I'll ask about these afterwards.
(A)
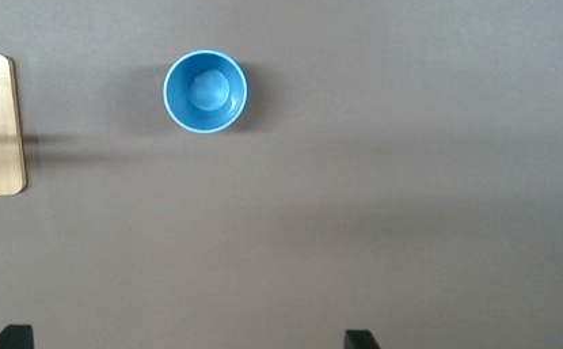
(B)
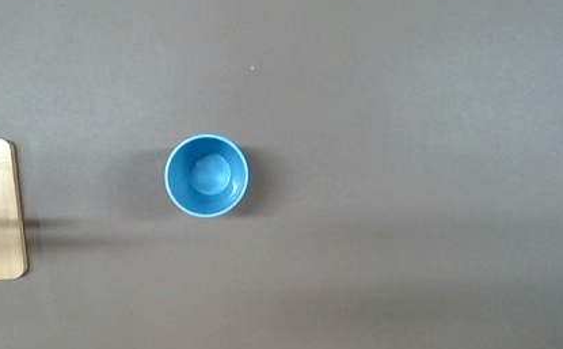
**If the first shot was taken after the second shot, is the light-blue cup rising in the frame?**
yes

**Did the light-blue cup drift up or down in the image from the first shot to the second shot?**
down

